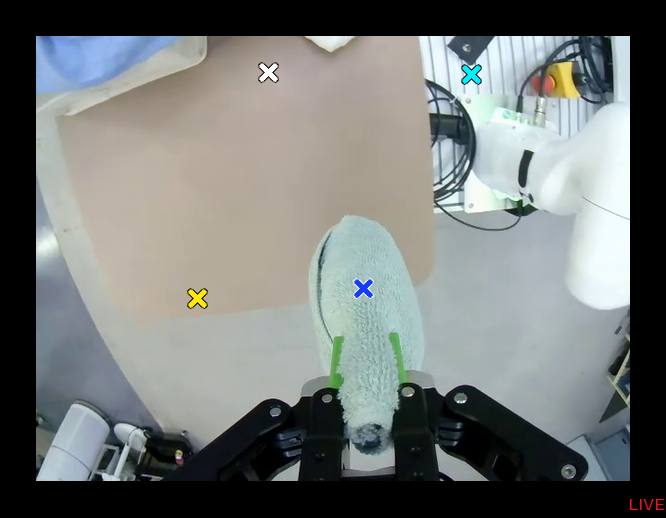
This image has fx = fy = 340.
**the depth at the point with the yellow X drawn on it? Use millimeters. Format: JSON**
{"result_mm": 561}

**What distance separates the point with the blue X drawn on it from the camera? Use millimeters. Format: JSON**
{"result_mm": 165}

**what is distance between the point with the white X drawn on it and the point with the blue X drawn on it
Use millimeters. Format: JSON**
{"result_mm": 377}

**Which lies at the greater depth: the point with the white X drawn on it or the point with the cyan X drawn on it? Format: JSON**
{"result": "point with the cyan X drawn on it"}

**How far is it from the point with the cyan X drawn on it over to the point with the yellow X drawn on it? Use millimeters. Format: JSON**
{"result_mm": 653}

